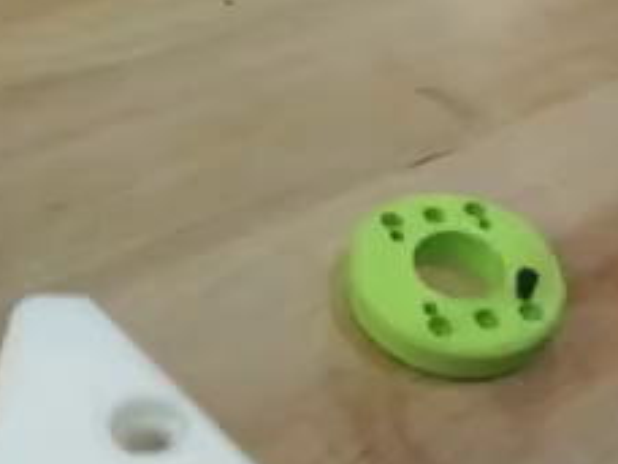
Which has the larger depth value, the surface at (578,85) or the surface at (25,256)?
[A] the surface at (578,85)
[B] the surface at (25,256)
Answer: A
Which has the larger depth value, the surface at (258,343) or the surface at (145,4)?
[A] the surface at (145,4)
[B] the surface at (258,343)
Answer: A
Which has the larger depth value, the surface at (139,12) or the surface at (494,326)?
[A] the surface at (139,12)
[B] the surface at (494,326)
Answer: A
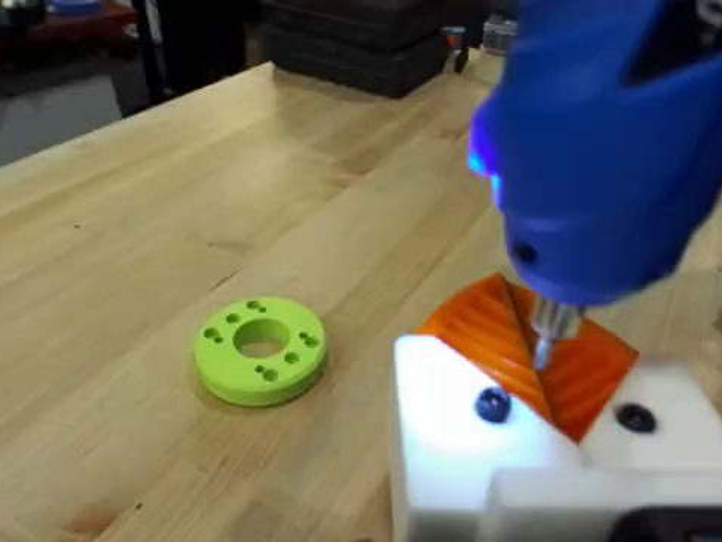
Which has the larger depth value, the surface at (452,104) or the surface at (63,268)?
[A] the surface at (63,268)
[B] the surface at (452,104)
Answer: B
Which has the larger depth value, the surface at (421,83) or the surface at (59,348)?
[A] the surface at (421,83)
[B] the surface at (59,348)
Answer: A
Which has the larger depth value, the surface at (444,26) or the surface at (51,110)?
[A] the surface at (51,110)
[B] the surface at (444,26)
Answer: A
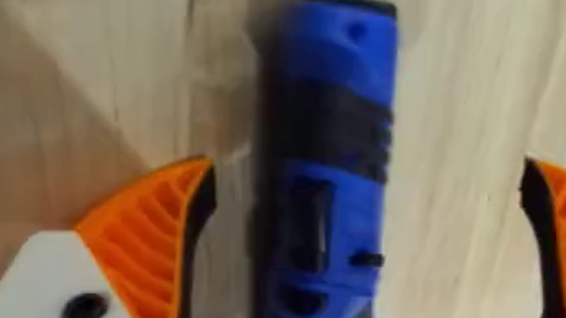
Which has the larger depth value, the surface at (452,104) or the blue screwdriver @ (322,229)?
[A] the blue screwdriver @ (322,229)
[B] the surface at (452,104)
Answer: B
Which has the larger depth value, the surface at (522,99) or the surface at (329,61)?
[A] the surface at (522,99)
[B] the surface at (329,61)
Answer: A
